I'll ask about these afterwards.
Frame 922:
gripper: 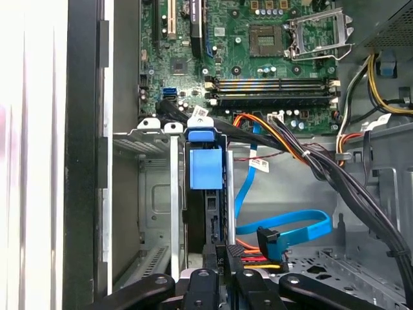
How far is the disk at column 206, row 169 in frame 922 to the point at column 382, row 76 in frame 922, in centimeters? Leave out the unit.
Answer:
30.0
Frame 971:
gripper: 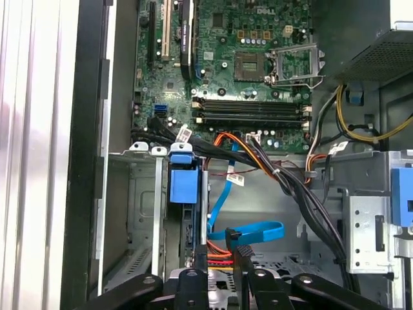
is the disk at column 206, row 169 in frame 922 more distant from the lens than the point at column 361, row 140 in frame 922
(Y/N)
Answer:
N
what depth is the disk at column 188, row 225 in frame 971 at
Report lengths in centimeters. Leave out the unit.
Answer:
20.8
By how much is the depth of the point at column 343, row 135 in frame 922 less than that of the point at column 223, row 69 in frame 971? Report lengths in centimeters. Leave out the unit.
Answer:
6.1
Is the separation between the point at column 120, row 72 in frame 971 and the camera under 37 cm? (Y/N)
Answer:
Y
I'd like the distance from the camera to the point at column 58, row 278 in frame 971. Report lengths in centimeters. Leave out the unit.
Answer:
34.5
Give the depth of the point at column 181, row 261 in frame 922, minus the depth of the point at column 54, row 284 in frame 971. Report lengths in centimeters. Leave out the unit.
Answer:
-17.6
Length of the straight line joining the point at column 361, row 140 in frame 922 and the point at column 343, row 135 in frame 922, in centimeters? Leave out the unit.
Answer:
3.6
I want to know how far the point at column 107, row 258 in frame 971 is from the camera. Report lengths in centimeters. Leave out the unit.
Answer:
25.0
